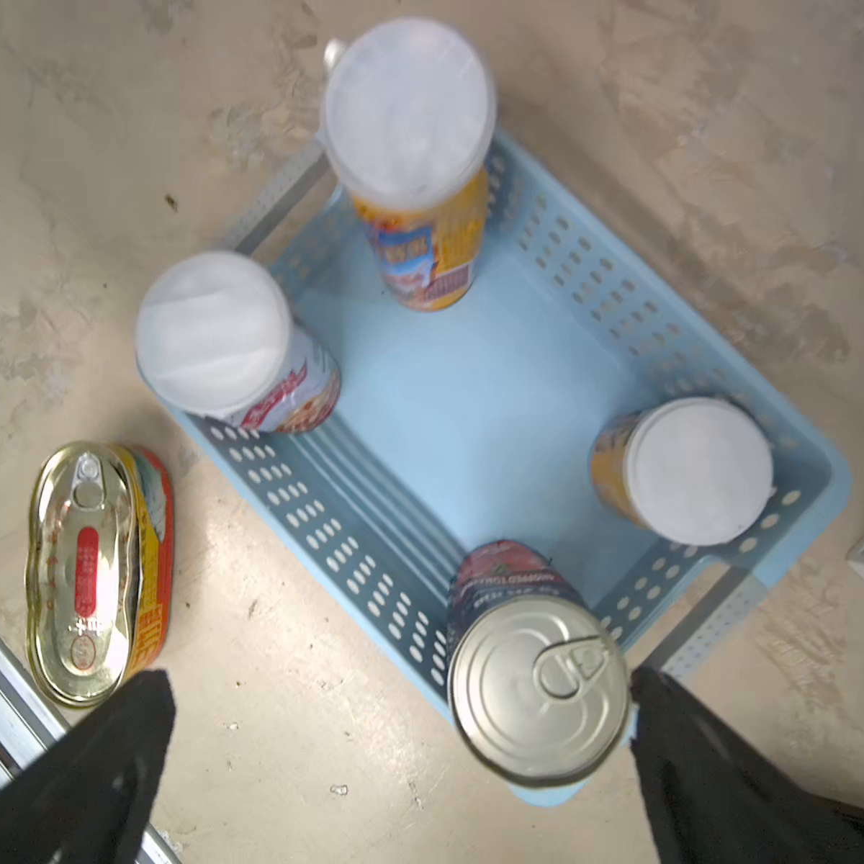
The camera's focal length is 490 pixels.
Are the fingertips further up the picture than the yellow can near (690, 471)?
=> No.
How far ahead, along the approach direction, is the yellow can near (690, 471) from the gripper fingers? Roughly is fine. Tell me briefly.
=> To be level with the yellow can near (690, 471), the gripper must still advance 14 cm.
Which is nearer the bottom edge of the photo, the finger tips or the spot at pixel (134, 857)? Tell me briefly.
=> The spot at pixel (134, 857) is closer to the bottom edge than the finger tips.
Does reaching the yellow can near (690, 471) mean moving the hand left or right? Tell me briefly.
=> To line up with the yellow can near (690, 471), the gripper must shift right.
